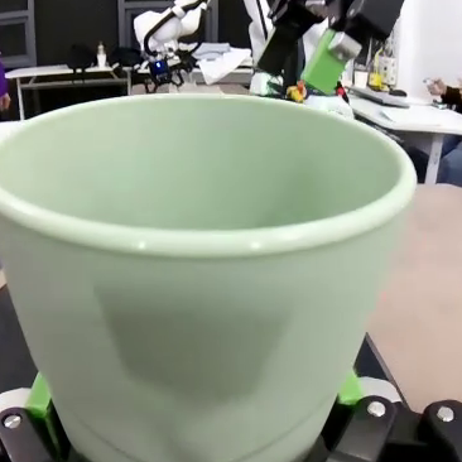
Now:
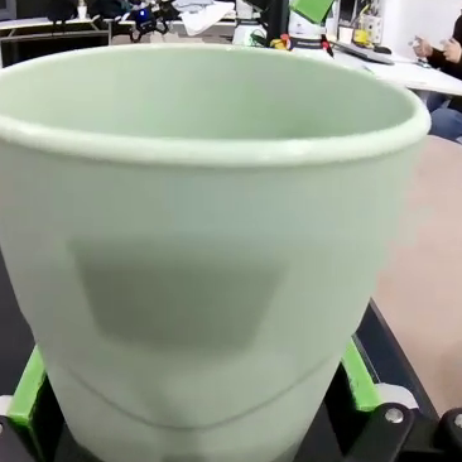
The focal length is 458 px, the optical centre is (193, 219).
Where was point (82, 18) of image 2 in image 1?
[102, 66]
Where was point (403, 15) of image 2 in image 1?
[418, 55]
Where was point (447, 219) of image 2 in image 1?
[460, 272]
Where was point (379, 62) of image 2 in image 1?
[394, 106]
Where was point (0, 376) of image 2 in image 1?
hidden
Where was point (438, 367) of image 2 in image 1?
hidden
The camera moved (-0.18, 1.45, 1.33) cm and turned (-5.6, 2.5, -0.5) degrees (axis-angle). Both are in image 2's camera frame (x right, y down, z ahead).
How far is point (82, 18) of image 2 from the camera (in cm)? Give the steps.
In image 1: (102, 66)
Lens distortion: too large to triangulate
Depth ≈ 354.6 cm
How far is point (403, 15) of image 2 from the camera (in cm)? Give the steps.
In image 1: (418, 55)
Lens distortion: too large to triangulate
Depth ≈ 370.6 cm
